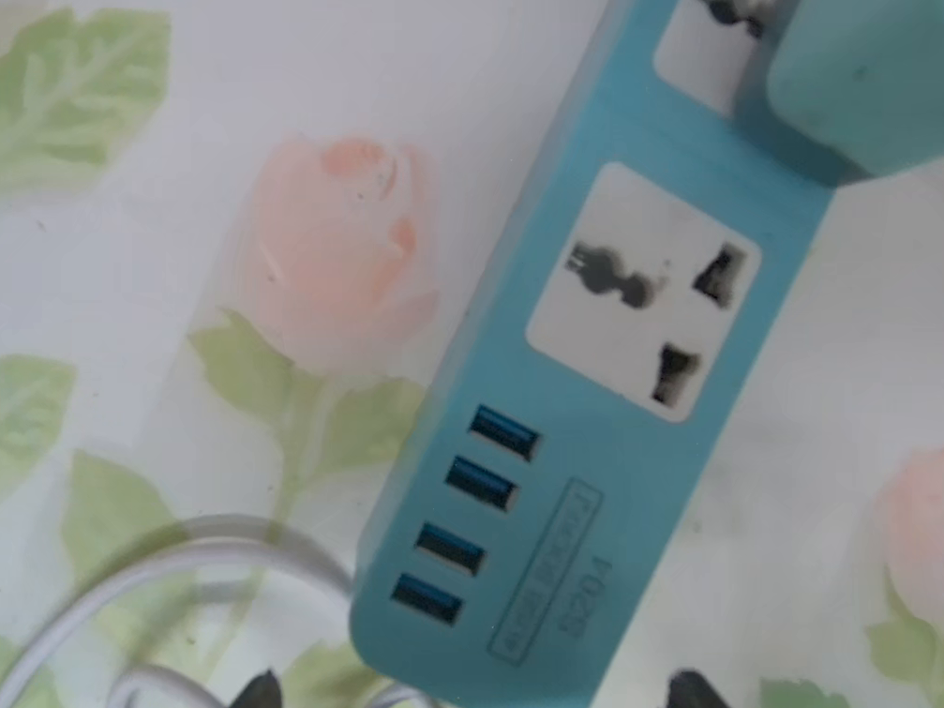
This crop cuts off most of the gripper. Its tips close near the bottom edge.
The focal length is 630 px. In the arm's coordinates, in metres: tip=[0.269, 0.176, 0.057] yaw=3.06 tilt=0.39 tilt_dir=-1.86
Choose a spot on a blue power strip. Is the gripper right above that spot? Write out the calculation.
Blue power strip: pixel (664, 227)
Where the gripper would land: (469, 626)
Error right in the picture ≈ 0.035 m
Error up in the picture ≈ 0.068 m
Picture right, in the arm's axes = (cos(yaw), sin(yaw)) = (cos(3.06), sin(3.06)) = (-0.997, 0.082)
Picture up, in the arm's axes = (-sin(yaw), cos(yaw)) = (-0.082, -0.997)
Move = error right × picture right + error up × picture up = 0.035 × (-0.997, 0.082) + 0.068 × (-0.082, -0.997) = (-0.040, -0.065) m
Goal = tip + move = (0.269, 0.176) + (-0.040, -0.065) = (0.229, 0.111) m
Distance to move = √((-0.040)² + (-0.065)²) = 0.076 m
Lined up (within 0.02 m)? 0.076 ≥ 0.02, so no
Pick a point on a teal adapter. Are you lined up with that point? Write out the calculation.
Teal adapter: pixel (770, 78)
Where the gripper would land: (469, 626)
Error right in the picture ≈ 0.045 m
Error up in the picture ≈ 0.089 m
Picture right, in the arm's axes = (cos(yaw), sin(yaw)) = (cos(3.06), sin(3.06)) = (-0.997, 0.082)
Picture up, in the arm's axes = (-sin(yaw), cos(yaw)) = (-0.082, -0.997)
Move = error right × picture right + error up × picture up = 0.045 × (-0.997, 0.082) + 0.089 × (-0.082, -0.997) = (-0.052, -0.085) m
Goal = tip + move = (0.269, 0.176) + (-0.052, -0.085) = (0.217, 0.091) m
Distance to move = √((-0.052)² + (-0.085)²) = 0.100 m
Lined up (within 0.02 m)? 0.100 ≥ 0.02, so no
